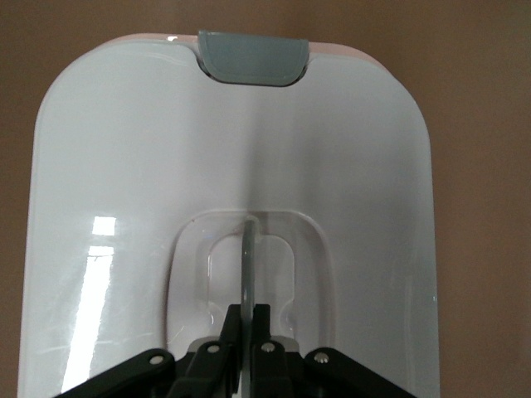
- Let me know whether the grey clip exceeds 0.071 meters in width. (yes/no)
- no
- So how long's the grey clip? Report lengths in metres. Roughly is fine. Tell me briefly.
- close to 0.06 meters
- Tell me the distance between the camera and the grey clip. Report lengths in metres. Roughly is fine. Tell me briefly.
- About 0.19 meters.
